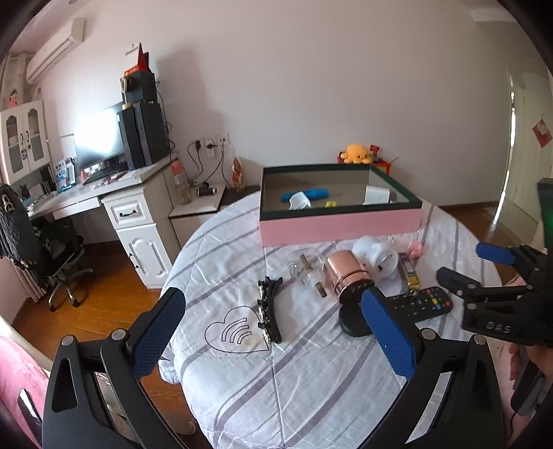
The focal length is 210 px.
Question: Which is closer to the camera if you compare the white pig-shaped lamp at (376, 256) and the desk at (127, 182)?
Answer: The white pig-shaped lamp

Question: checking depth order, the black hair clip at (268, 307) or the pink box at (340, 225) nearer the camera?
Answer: The black hair clip

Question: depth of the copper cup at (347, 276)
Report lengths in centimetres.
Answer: 21.0cm

